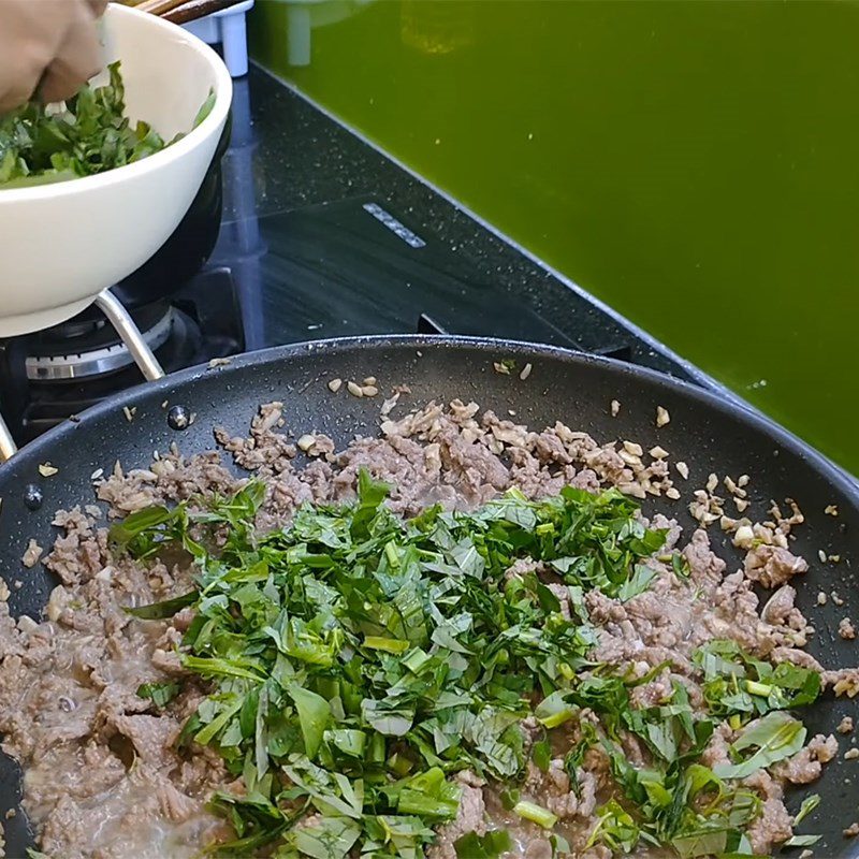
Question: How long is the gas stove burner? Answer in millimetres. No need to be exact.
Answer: 90

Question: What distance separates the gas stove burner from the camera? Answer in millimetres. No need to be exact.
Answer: 921

